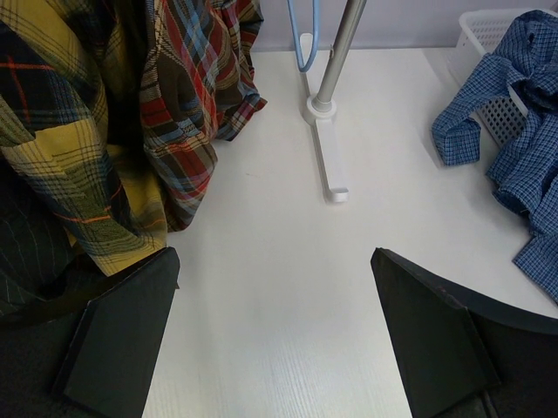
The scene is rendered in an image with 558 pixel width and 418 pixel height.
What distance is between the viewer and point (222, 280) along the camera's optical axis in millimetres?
464

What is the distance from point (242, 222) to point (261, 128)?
181mm

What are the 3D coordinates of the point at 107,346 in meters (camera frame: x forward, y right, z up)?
(0.089, -0.046, -0.035)

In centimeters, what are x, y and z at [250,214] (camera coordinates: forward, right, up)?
(51.4, -4.5, -0.4)

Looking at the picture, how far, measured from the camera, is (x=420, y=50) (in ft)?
2.48

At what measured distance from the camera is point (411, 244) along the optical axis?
21.09 inches

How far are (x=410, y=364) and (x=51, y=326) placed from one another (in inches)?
4.04

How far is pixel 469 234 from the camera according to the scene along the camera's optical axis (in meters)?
0.56

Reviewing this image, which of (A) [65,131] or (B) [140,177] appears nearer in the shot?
(A) [65,131]

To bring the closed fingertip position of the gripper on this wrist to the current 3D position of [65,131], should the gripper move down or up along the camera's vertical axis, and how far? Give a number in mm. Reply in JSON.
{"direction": "up", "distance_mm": 65}

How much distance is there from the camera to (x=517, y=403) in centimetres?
6.5

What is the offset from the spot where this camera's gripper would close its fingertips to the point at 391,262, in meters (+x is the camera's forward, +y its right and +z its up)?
(-0.020, 0.044, 0.000)

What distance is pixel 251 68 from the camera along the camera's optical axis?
23.49 inches

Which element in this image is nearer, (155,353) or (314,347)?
(155,353)

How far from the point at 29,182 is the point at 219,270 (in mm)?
300

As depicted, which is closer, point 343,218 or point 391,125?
point 343,218

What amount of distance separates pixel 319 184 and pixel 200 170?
0.30 meters

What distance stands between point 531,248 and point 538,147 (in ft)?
0.55

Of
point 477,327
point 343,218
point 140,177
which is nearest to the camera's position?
point 477,327

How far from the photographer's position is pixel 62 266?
32.8cm

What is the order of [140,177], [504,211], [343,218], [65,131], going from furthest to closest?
[504,211], [343,218], [140,177], [65,131]

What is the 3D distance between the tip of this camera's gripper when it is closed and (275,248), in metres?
0.35

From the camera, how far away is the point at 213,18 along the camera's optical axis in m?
0.28

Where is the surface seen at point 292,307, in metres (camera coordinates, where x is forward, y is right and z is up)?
(0.463, 0.016, -0.130)

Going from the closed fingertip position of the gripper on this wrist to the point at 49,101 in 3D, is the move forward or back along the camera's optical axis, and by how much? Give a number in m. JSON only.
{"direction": "forward", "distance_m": 0.031}

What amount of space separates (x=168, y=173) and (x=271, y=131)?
12.87 inches

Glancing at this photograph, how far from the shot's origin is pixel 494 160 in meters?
0.58
